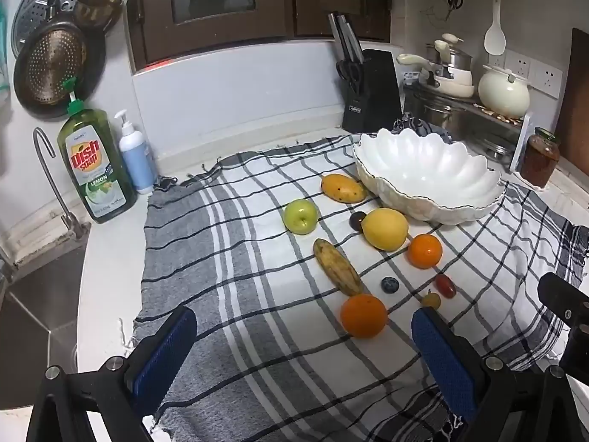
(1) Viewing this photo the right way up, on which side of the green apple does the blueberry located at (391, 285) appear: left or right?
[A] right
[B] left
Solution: A
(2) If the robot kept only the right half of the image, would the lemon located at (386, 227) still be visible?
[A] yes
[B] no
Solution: A
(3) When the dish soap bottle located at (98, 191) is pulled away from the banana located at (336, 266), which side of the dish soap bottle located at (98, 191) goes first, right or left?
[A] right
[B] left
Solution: B
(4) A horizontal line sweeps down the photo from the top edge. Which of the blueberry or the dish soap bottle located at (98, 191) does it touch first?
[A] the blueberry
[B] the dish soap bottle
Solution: B
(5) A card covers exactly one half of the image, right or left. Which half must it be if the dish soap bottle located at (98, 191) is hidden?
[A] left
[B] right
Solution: A
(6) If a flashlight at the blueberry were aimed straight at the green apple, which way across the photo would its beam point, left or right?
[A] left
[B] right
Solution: A
